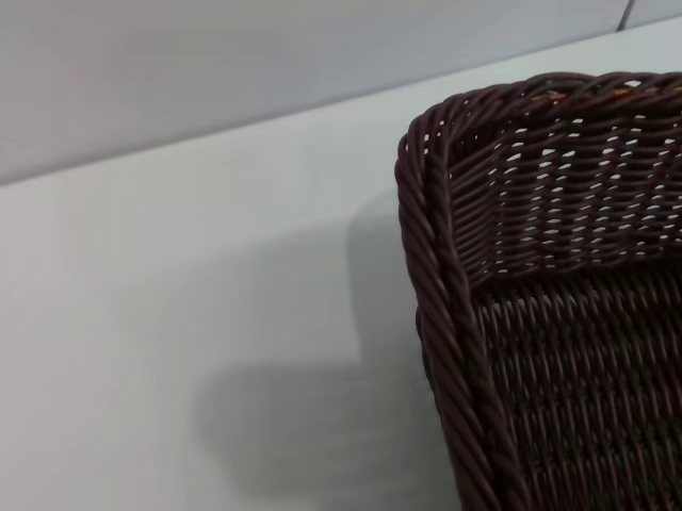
Q1. Depth to the spot at (137, 369), please. (in mm) No need to be exact. Use a full sentence.
A1. The spot at (137, 369) is at a depth of 351 millimeters.

Q2. What's the camera's distance to the table near (214, 267) in mm? No need to be exact. Use a full sentence.
A2. The depth of the table near (214, 267) is 383 millimeters.

